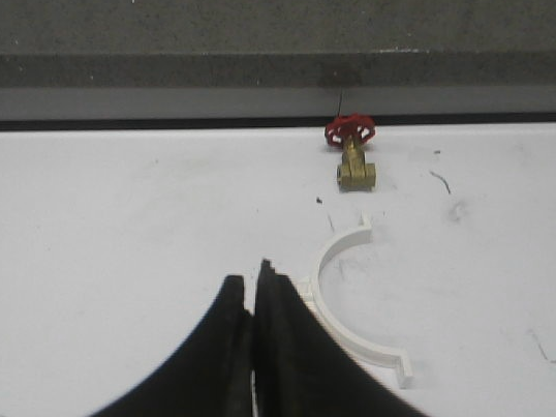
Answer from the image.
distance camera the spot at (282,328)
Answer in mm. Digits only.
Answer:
93
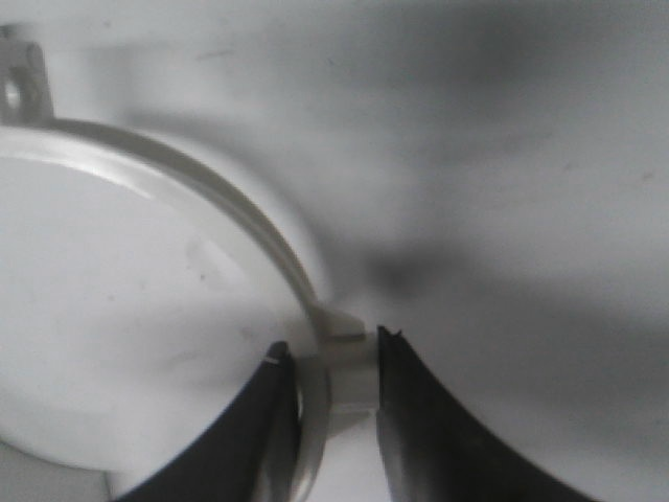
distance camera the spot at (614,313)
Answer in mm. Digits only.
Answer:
142
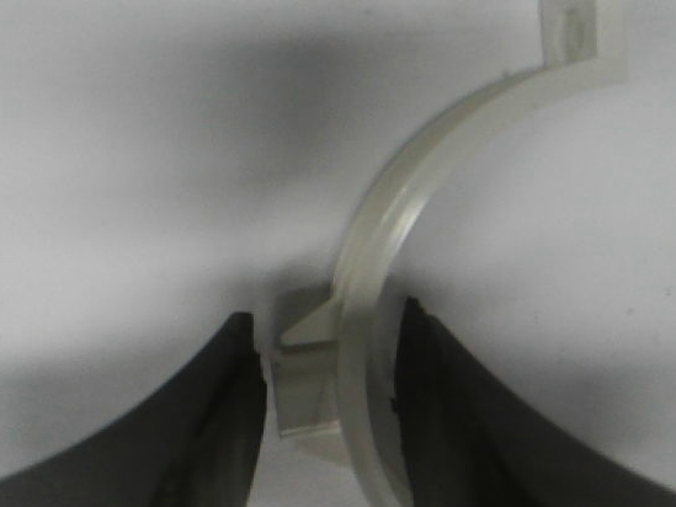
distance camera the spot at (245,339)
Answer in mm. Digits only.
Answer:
111
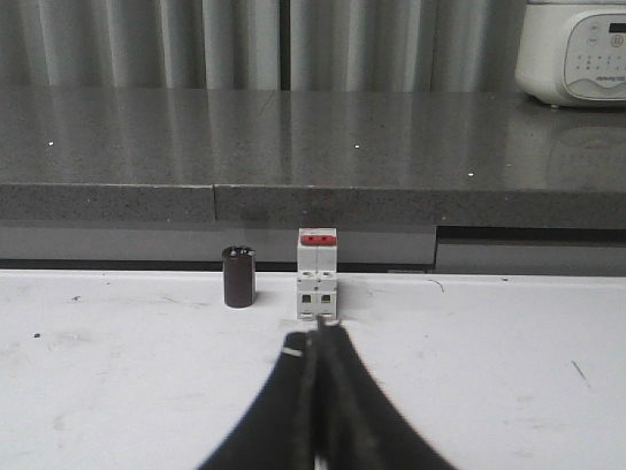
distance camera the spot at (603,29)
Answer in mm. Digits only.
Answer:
838
